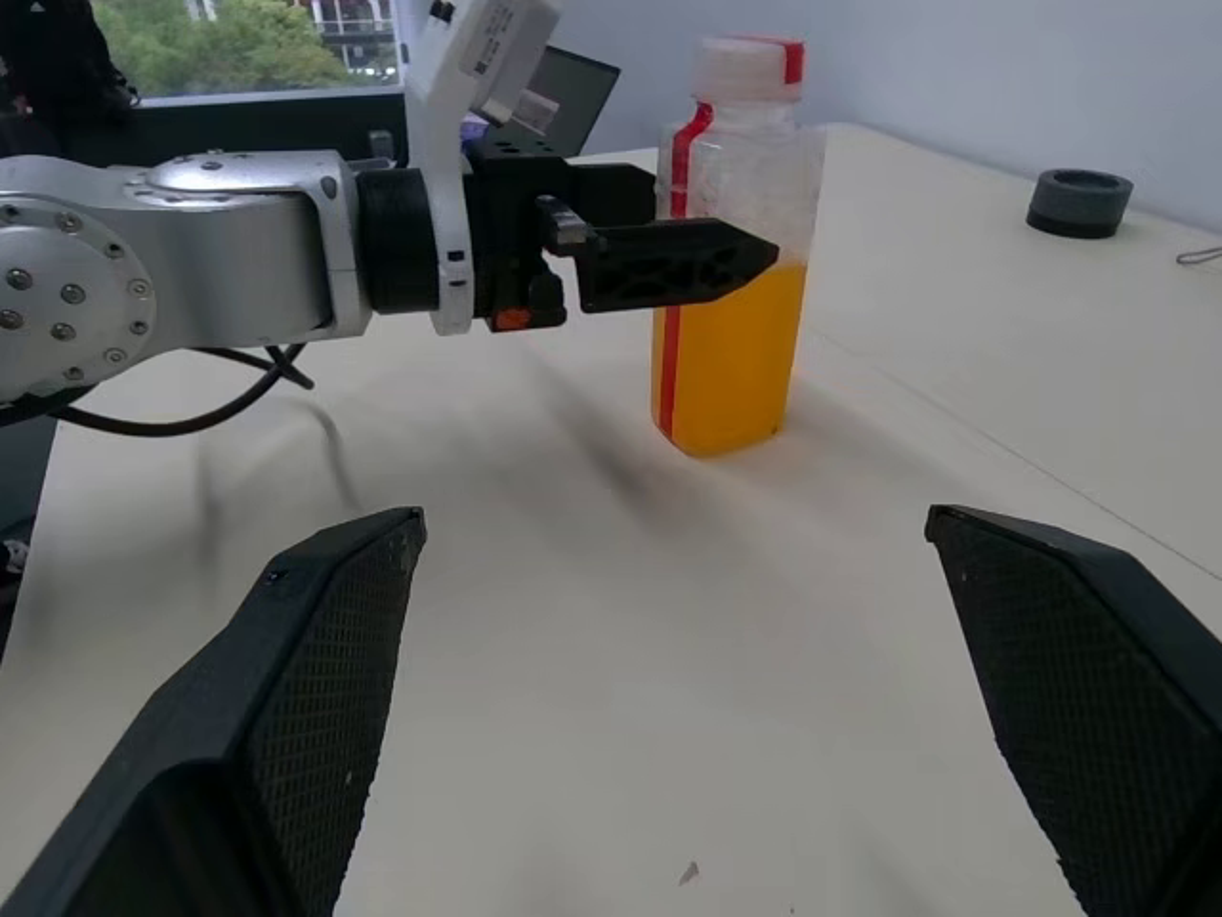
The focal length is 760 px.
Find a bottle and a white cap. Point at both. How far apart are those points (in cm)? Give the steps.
Bottle: at (745, 167), depth ≈ 26.2 cm
White cap: at (745, 67), depth ≈ 25.1 cm
Offset in the image plane ≈ 3.0 cm
Depth offset = 26.2 - 25.1 = 1.1 cm
Straight-line distance = √(offset in the image plane² + depth offset²) = √(3.0² + 1.1²) = 3.2 cm
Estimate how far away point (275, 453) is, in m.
0.353
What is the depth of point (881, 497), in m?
0.320
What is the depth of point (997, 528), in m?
0.089
